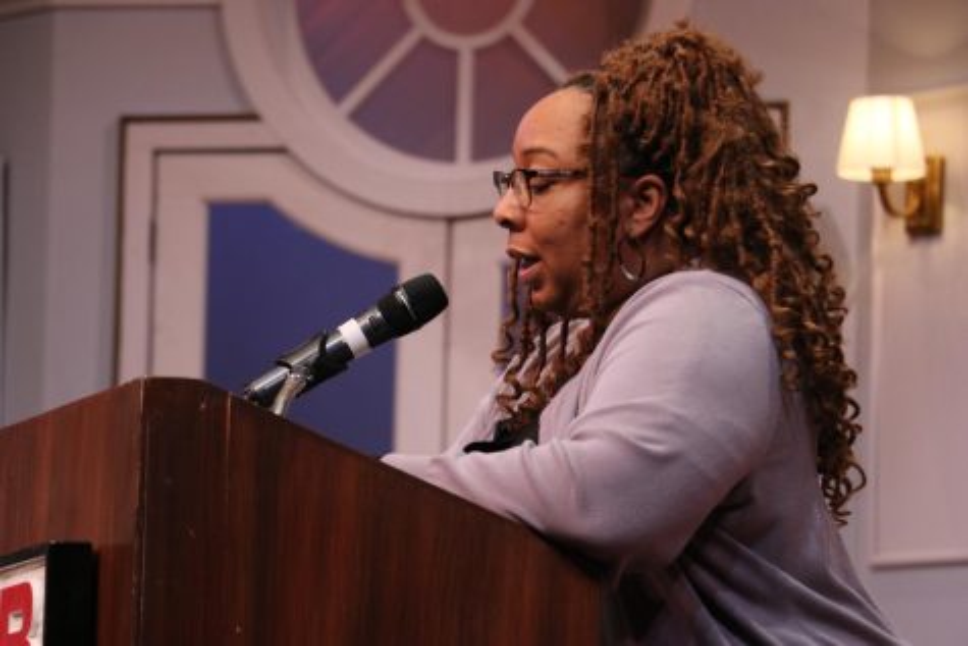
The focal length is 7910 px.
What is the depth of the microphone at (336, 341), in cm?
827.1
